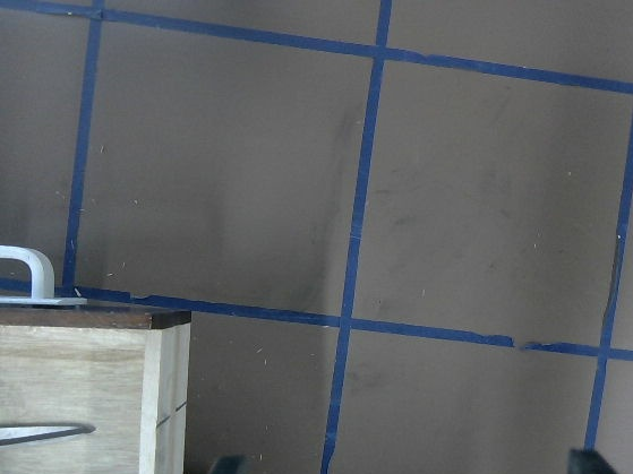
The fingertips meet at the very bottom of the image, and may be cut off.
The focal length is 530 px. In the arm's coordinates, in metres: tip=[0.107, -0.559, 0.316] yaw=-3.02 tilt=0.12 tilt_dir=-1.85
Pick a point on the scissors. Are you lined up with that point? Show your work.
Scissors: pixel (14, 434)
Going straight down, the gripper lands at: (365, 341)
Error right in the picture ≈ -0.233 m
Error up in the picture ≈ -0.039 m
Picture right, in the arm's axes = (cos(yaw), sin(yaw)) = (cos(-3.02), sin(-3.02)) = (-0.993, -0.121)
Picture up, in the arm's axes = (-sin(yaw), cos(yaw)) = (0.121, -0.993)
Move = error right × picture right + error up × picture up = -0.233 × (-0.993, -0.121) + (-0.039) × (0.121, -0.993) = (0.227, 0.067) m
Goal = tip + move = (0.107, -0.559) + (0.227, 0.067) = (0.334, -0.492) m
Distance to move = √(0.227² + 0.067²) = 0.237 m
Lined up (within 0.02 m)? 0.237 ≥ 0.02, so no
